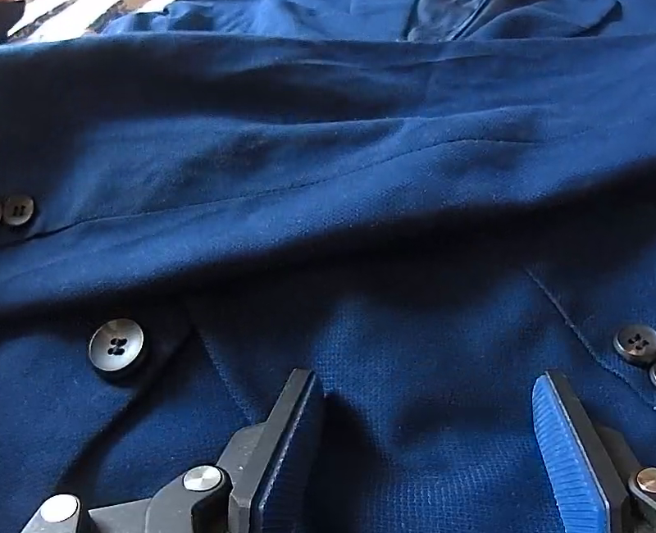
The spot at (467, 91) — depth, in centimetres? 20.6 cm
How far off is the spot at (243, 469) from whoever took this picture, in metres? 0.082 m
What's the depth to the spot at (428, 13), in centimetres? 31.7 cm
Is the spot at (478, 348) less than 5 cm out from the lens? No
